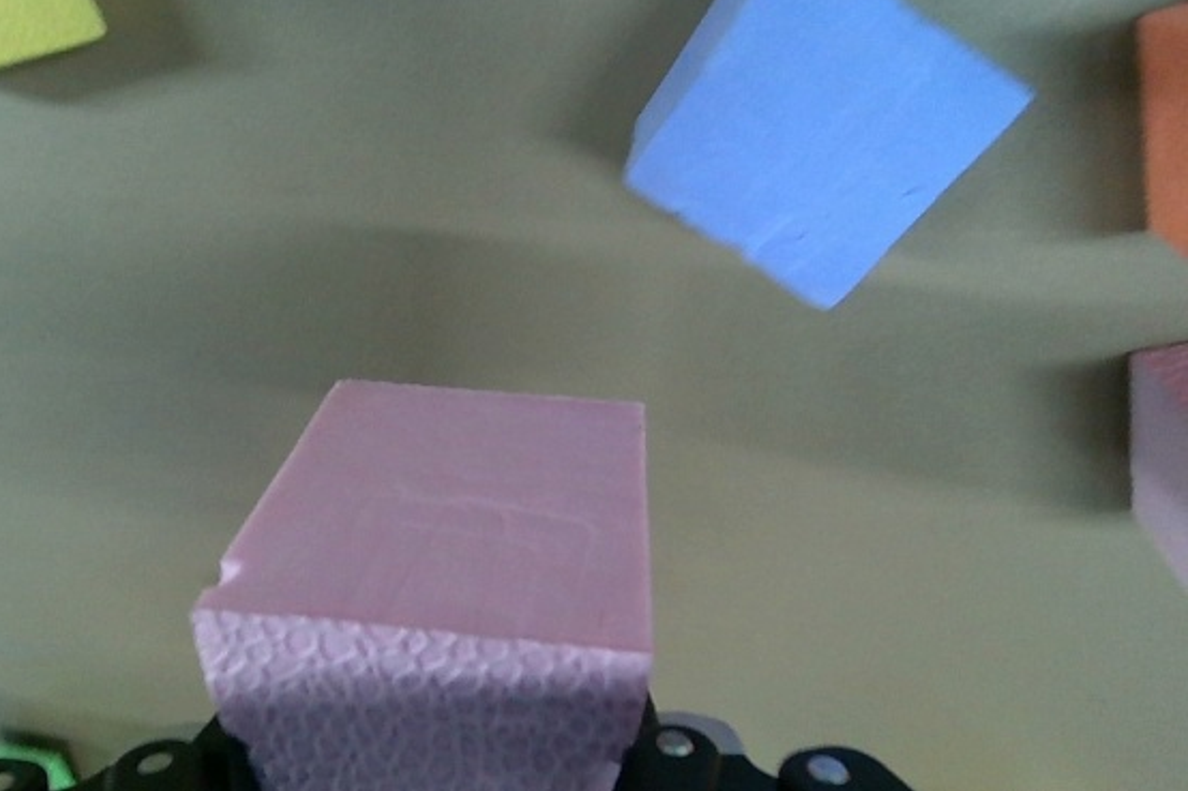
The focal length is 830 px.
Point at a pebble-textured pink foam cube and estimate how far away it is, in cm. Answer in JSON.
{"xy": [423, 627], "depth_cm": 10.8}
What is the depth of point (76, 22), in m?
0.243
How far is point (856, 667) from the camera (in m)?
0.325
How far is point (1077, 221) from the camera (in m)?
0.227
